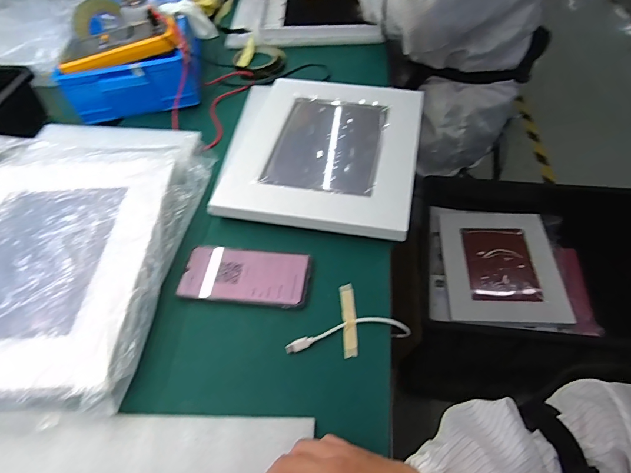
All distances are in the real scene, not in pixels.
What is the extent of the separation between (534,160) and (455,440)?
1.778 m

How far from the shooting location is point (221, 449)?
0.349 m

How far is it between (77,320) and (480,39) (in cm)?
80.4

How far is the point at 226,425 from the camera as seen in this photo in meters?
0.364

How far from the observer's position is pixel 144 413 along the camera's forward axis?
1.225ft

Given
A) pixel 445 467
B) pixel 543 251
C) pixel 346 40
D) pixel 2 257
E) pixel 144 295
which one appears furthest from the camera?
pixel 543 251

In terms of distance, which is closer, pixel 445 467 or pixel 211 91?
pixel 445 467

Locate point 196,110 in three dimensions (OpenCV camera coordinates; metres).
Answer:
(-0.203, -0.218, 0.690)

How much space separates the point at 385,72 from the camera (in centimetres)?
69.4

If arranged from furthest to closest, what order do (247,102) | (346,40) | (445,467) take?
(346,40), (247,102), (445,467)

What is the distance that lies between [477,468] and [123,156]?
0.549m

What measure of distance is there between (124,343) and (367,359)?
0.771 ft

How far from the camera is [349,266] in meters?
0.462

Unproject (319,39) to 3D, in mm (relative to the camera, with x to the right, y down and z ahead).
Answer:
(11, -393, 773)

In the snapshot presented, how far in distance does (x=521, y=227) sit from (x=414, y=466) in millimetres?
800

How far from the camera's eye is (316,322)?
424 mm

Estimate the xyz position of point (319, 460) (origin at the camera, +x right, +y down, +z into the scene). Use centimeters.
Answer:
(0.4, 16.8, 29.1)

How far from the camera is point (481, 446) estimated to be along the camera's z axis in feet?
0.884

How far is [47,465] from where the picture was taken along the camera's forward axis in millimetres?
354

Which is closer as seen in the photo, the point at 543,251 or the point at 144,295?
the point at 144,295

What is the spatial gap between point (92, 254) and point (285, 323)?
0.231 meters

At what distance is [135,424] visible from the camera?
14.46 inches

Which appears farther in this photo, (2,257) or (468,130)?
(468,130)
